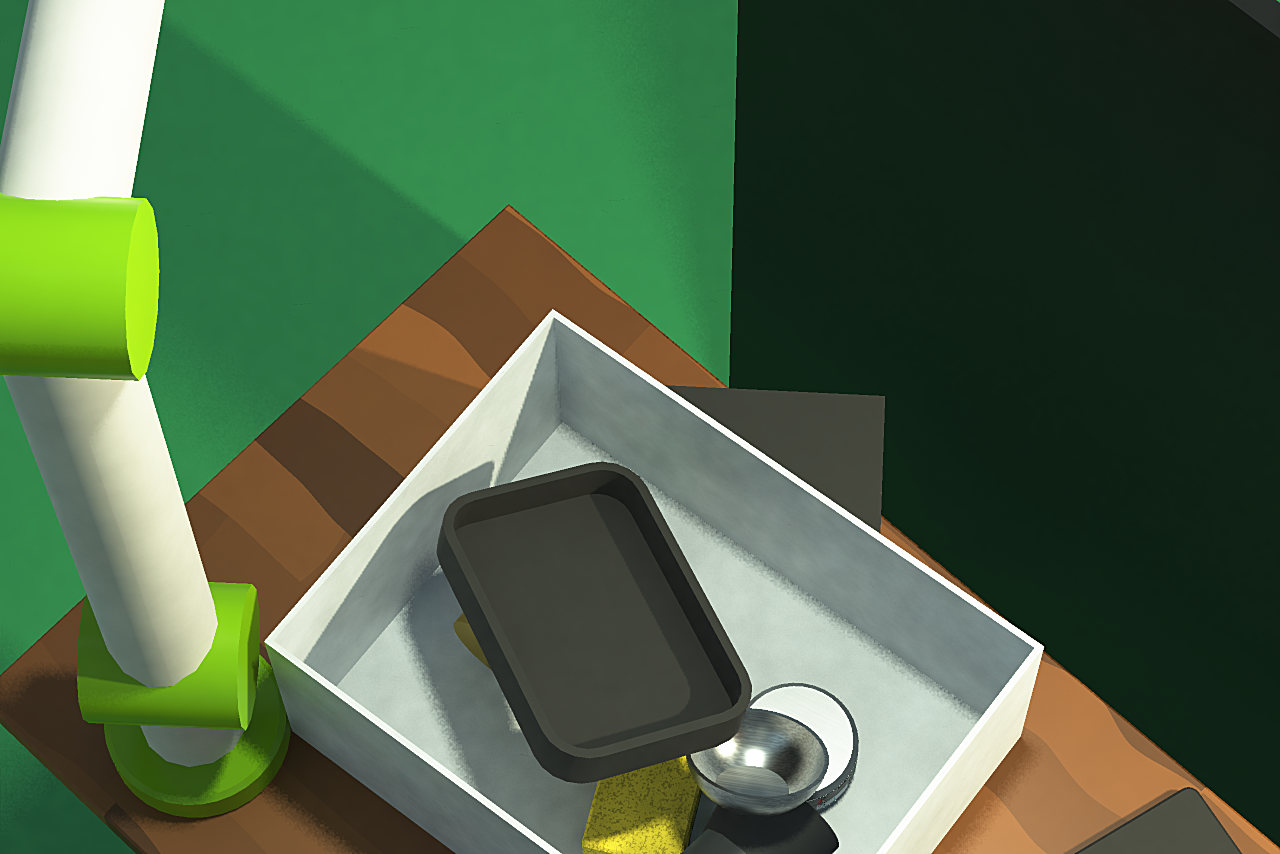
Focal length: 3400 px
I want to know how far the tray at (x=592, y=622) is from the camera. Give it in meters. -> 2.24 metres
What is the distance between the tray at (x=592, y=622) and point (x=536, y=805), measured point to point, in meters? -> 0.15 metres
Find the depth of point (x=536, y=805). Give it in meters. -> 2.31 metres
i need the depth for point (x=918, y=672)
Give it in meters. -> 2.35 metres
